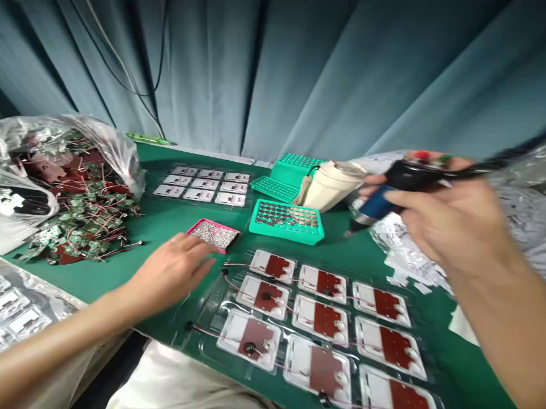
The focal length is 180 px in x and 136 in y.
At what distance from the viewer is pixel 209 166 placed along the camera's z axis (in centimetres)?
54.4

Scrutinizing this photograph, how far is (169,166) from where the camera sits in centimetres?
49.3

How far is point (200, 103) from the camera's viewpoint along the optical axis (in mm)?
519

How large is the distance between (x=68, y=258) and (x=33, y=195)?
0.588ft

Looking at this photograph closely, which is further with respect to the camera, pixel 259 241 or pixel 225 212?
pixel 225 212

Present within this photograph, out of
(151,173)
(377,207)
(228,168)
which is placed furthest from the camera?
(228,168)

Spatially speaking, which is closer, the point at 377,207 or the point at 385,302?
the point at 377,207

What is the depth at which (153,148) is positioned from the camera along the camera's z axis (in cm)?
56.0

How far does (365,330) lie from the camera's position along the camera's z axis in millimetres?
286

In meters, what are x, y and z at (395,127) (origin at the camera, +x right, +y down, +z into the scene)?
(0.278, -0.248, 0.547)

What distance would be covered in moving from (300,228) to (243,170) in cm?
31.8

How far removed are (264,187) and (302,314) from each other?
1.196ft

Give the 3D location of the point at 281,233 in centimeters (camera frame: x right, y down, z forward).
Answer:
(1.3, 7.4, 36.0)

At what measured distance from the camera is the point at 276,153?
0.653m

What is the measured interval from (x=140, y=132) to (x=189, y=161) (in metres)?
0.365

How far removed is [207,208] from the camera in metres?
0.396

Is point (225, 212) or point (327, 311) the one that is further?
point (225, 212)

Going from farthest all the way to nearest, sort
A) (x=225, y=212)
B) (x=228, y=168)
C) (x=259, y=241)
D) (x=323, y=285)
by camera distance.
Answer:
(x=228, y=168)
(x=225, y=212)
(x=259, y=241)
(x=323, y=285)

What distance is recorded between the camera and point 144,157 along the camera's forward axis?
50.5 centimetres

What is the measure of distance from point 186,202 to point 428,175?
0.378 m

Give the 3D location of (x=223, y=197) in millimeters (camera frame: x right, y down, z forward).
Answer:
(-122, -23, 435)

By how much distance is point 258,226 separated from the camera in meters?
0.354

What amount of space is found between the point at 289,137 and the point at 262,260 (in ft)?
1.641
